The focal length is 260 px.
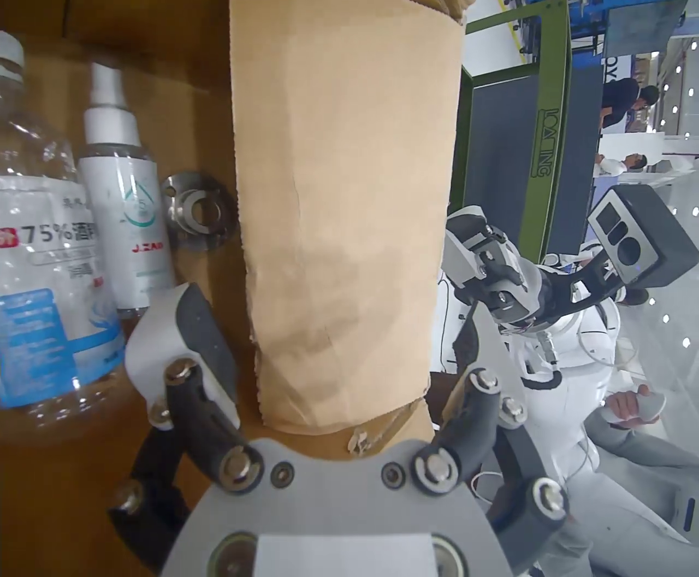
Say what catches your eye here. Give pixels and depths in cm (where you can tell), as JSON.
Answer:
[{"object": "white spray bottle", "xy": [122, 203], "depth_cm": 13.4}, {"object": "metal flange", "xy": [197, 208], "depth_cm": 17.7}, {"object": "clear labelled bottle", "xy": [38, 245]}]

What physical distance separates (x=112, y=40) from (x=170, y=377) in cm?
19.9

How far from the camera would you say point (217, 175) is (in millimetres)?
190

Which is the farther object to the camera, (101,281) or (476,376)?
(101,281)

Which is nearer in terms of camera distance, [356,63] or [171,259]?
[356,63]

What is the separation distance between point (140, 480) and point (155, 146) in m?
0.19

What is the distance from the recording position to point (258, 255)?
0.12 meters

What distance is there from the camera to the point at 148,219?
0.14m

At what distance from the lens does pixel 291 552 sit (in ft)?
0.15

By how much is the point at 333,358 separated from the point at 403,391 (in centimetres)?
6.5

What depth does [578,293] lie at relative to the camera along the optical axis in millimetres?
230

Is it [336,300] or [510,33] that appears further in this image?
[510,33]

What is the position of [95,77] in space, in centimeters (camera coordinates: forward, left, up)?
(12.4, 13.1, 11.5)

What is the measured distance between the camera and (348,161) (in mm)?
125

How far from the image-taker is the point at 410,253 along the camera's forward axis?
15.3 cm

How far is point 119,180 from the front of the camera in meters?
0.13

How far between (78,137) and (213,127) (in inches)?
3.22

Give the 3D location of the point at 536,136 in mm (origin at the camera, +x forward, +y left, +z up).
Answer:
(613, -488, 383)
